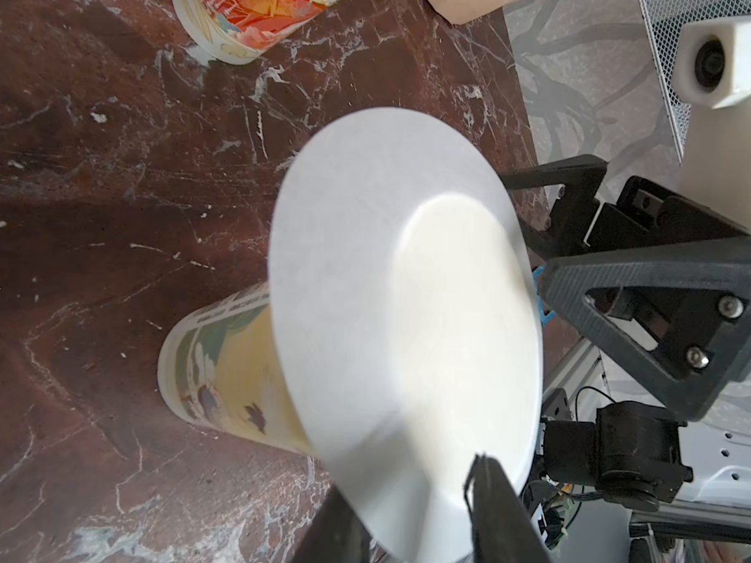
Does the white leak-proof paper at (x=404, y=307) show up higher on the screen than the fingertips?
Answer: Yes.
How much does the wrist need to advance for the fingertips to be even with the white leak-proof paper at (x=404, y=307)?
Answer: Looks like 0.023 metres.
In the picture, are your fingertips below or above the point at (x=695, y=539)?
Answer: In the picture, the fingertips are above the point at (x=695, y=539).
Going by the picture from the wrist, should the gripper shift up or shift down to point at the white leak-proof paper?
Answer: Go up to aim at the white leak-proof paper.
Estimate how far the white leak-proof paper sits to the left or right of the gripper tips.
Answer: Should be 0.004 metres to the left.
